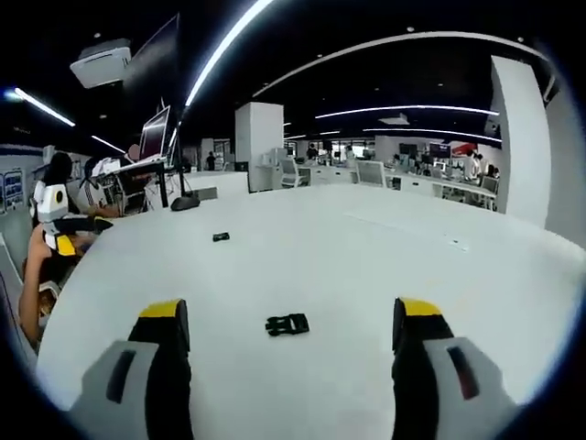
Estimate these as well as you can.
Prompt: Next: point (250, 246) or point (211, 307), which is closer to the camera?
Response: point (211, 307)

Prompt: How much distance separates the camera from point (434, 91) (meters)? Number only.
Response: 2.44

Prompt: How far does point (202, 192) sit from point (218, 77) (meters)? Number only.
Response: 2.91

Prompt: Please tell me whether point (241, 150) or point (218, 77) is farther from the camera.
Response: point (241, 150)

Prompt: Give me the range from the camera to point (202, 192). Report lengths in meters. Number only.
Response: 1.95

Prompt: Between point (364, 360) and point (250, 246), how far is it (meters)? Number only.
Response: 0.24

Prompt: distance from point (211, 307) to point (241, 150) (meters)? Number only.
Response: 5.32

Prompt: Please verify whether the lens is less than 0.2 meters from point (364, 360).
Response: Yep

